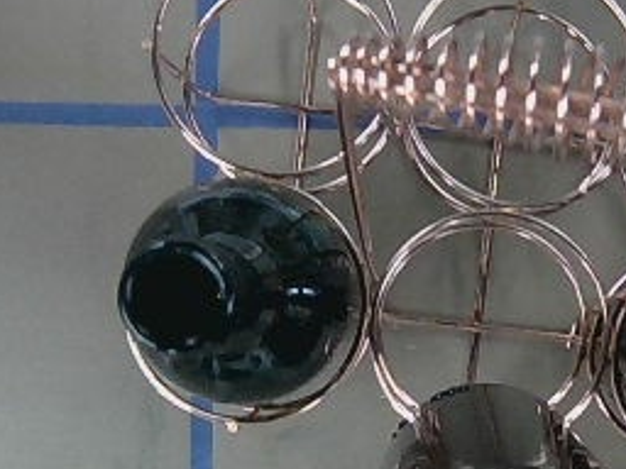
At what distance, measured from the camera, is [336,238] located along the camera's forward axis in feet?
1.235

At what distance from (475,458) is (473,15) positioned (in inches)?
12.16

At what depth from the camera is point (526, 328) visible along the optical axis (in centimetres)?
50.1

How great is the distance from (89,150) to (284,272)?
21.8cm

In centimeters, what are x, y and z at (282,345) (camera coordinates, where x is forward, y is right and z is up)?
(33.9, -0.9, -3.3)

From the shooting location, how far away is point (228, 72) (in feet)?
1.721

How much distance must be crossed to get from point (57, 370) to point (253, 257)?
0.228 meters

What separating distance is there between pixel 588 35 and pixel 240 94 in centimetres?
15.8

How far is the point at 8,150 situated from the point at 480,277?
0.711 feet

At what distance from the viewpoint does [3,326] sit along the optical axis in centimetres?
52.6

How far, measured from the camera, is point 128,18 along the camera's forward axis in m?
0.530

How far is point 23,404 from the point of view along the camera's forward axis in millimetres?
522

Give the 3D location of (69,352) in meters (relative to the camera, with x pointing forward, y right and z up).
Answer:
(0.522, -0.108, -0.054)

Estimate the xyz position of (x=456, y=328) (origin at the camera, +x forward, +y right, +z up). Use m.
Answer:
(0.503, 0.064, -0.042)

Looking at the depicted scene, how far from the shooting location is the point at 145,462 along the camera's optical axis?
20.28 inches

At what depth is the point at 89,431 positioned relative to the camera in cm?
51.9

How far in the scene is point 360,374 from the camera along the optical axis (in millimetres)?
509
